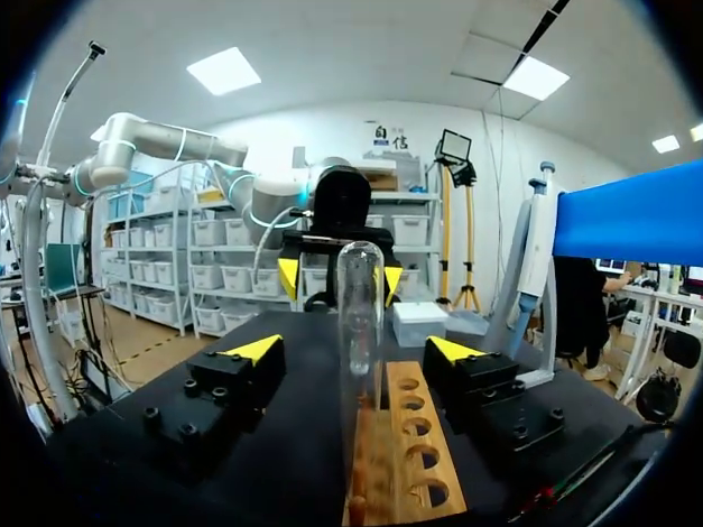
The surface at (490, 153) from the rack at (417, 447), distance? I need it in cm. A rough figure will do. Don't use digits.
Two hundred eighty-nine centimetres
Give me the range from the camera to the surface at (366, 173). I need it in cm. A rough figure will do. Don't use digits.
Two hundred one centimetres
What's the camera's distance to the surface at (481, 305)? I need it in cm. A rough figure will do. Don't use digits.
Two hundred twenty-five centimetres
Distance of the rack at (417, 447) from the lens? I need it in cm. A rough figure will do. Don't use digits.
Eleven centimetres
What depth would a depth sensor at the camera report for the surface at (429, 278)? I need it in cm. A rough figure will do. Don't use digits.
Two hundred eighteen centimetres
The surface at (490, 153) and the surface at (296, 155): which one is nearer to the camera?
The surface at (296, 155)
Work out how far the surface at (184, 92) is from the camera's viewpoint. I need it in cm. A rough figure will do. Don't use digits.
One hundred fifty-seven centimetres
what is distance of the surface at (496, 150) to the camera
I need it in cm. A rough figure will do. Don't use digits.
Two hundred thirteen centimetres
